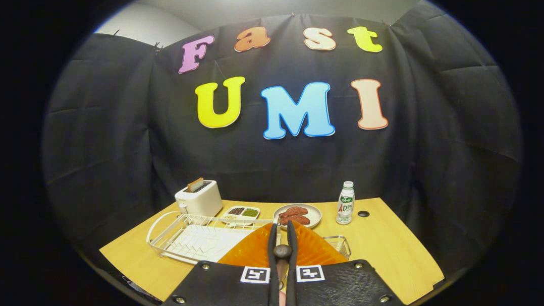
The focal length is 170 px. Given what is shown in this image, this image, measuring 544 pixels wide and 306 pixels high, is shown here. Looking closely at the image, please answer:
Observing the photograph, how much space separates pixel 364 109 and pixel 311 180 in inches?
19.24

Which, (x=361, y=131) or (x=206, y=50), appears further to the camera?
(x=206, y=50)

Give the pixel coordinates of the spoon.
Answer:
(282, 251)

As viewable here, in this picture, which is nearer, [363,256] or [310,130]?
[363,256]

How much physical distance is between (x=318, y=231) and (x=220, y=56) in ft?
3.712

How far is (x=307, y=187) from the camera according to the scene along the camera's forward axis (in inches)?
31.59

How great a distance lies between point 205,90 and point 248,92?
10.18 inches

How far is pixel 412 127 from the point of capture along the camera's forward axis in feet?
2.100

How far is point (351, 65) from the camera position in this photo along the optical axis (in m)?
0.675

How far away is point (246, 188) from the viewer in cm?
86.1

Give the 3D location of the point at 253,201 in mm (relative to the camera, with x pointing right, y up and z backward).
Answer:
(-104, -302, -865)

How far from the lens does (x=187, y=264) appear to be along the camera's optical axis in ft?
1.107

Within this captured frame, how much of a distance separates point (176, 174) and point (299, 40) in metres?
1.165

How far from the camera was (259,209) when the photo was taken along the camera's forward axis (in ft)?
2.369

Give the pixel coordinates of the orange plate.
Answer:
(253, 251)

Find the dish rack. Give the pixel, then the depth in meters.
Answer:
[193, 237], 0.493 meters

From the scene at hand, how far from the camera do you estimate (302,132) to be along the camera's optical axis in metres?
0.772

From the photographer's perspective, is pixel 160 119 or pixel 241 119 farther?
pixel 160 119

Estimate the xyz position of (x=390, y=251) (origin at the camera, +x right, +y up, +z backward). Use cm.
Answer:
(35.0, -34.3, -31.0)

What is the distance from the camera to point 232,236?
1.694 ft
